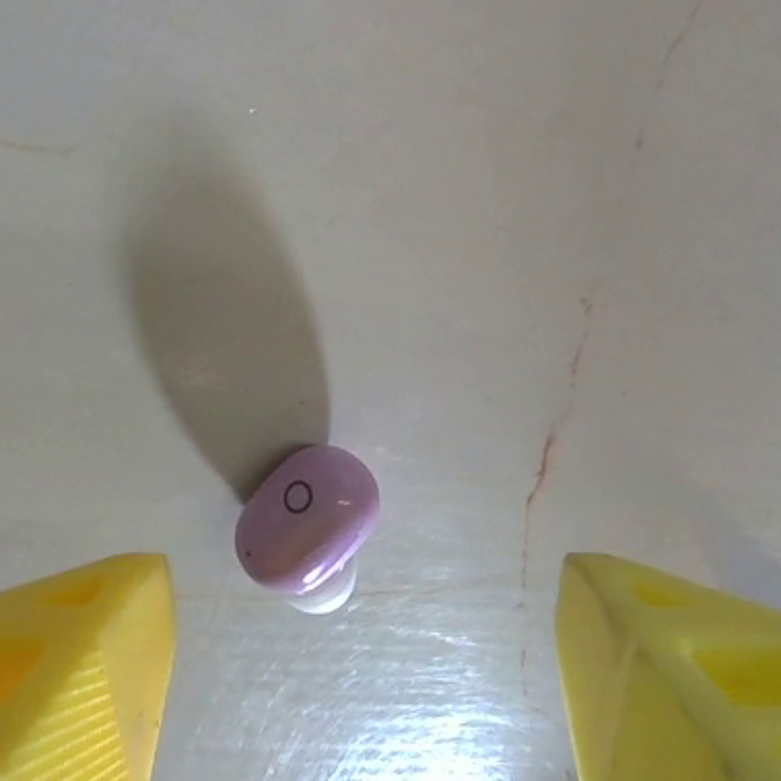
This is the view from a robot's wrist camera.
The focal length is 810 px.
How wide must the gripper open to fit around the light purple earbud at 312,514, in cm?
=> 1.5 cm.
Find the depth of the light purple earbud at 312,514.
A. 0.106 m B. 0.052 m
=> A.
